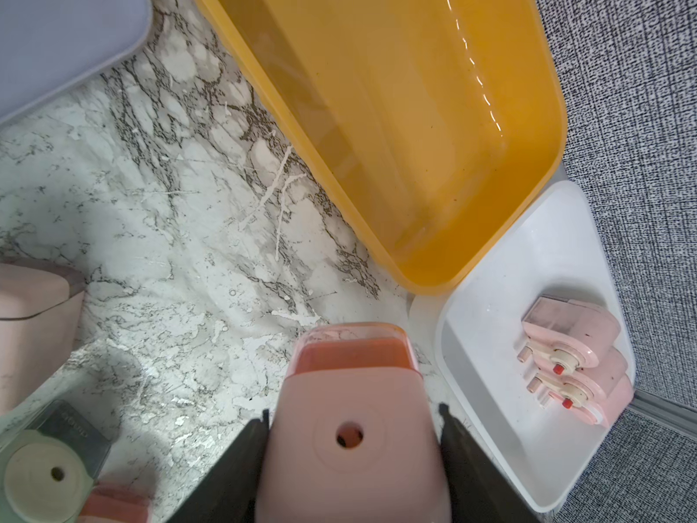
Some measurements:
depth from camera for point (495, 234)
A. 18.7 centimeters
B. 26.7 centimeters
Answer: B.
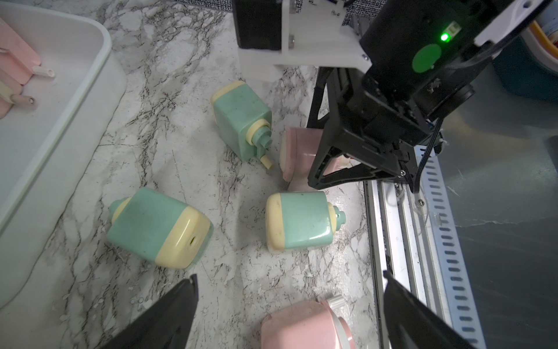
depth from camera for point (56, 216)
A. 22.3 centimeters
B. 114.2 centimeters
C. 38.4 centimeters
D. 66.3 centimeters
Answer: A.
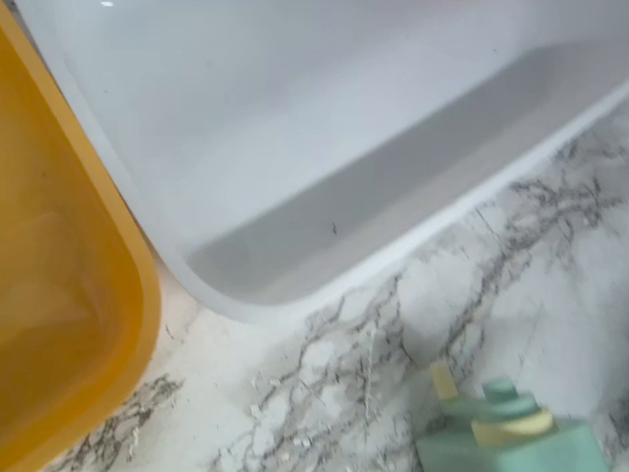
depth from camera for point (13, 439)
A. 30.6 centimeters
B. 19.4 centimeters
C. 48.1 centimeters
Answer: B.
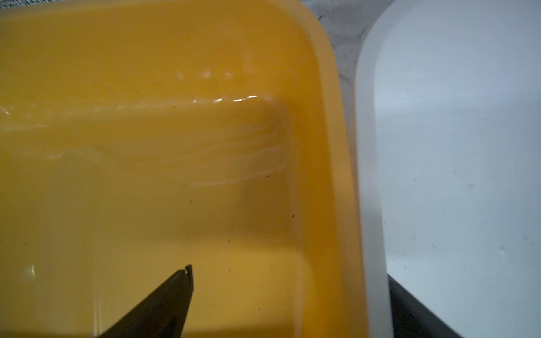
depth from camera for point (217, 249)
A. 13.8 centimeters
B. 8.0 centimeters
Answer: A.
